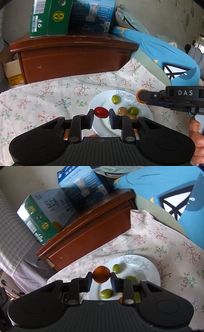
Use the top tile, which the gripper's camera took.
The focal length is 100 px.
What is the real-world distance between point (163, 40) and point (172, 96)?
3.419 feet

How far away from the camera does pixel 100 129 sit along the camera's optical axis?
0.697ft

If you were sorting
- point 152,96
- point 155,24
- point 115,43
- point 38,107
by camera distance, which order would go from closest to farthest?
point 152,96 → point 38,107 → point 115,43 → point 155,24

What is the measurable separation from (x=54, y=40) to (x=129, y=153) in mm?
284

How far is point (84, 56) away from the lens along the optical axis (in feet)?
1.029

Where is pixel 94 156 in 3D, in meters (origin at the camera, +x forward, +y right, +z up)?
(0.043, -0.004, -0.037)

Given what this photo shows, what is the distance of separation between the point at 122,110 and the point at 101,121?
0.216ft

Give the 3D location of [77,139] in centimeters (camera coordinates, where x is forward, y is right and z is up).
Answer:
(6.0, -1.8, -3.7)

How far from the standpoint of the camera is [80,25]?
0.438 metres

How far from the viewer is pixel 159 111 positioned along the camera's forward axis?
309 millimetres

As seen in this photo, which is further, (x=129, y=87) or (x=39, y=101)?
(x=129, y=87)

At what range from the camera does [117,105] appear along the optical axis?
0.963 feet

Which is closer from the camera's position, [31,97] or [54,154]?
[54,154]

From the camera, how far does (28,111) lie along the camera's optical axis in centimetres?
20.4

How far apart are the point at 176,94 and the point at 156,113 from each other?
0.809 feet

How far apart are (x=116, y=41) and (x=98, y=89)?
7.28 inches

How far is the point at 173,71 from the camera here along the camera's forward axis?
26.4 centimetres

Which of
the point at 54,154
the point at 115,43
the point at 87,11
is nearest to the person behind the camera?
the point at 54,154

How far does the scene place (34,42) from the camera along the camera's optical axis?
0.614 feet

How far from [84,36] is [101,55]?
11.0 centimetres

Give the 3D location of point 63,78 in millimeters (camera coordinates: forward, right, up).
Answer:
(325, -140, 34)

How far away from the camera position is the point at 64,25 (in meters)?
0.204
